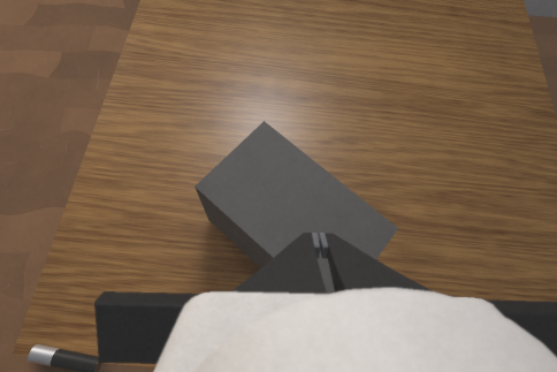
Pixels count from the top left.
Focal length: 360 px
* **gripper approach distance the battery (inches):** 2.2
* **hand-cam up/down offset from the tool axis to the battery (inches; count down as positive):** 4.2
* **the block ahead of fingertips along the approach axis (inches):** 2.4
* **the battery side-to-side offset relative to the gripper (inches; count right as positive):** -6.2
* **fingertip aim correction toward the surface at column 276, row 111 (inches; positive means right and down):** -0.9, -1.7
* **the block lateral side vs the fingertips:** left
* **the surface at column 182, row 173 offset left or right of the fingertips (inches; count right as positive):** -4.0
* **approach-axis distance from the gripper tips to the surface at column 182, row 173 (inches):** 5.8
